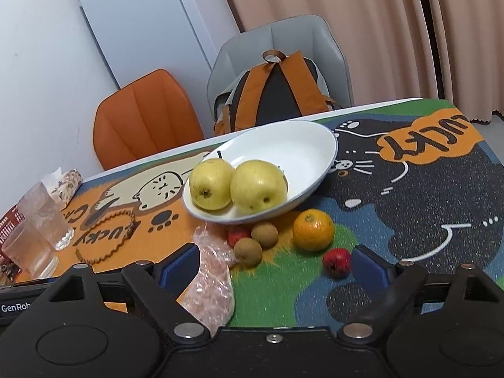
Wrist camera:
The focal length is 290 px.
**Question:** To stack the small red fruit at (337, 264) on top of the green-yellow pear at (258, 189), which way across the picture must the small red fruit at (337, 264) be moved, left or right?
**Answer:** Left

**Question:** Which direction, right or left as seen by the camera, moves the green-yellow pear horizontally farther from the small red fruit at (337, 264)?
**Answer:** Left

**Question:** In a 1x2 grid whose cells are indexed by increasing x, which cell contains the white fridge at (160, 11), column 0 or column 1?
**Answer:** Column 0

